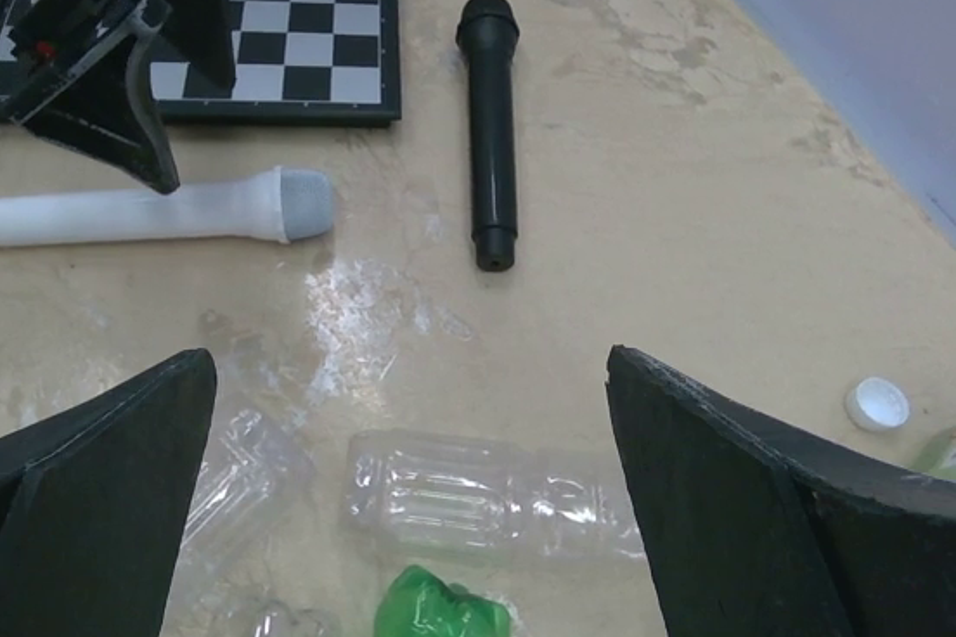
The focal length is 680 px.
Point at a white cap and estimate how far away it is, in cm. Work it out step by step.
Location: (877, 405)
Edges: (859, 425), (896, 387)
Size in pixels = √((896 - 859)² + (425 - 387)²) = 53 px
Real size ≈ 3.4 cm
Depth = focal length × real size / size in pixels = 680 × 3.4 / 53 = 43.6 cm
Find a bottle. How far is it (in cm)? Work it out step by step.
Location: (426, 495)
Edges: (491, 559), (501, 444)
Size in pixels = √((501 - 491)² + (559 - 444)²) = 115 px
Real size ≈ 6.3 cm
Depth = focal length × real size / size in pixels = 680 × 6.3 / 115 = 37.3 cm
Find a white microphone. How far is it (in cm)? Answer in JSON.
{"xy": [284, 203], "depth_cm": 41.7}
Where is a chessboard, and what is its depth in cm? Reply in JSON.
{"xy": [310, 4], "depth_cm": 54.1}
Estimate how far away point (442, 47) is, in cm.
55.6
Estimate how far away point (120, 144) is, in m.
0.325
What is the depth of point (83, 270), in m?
0.435
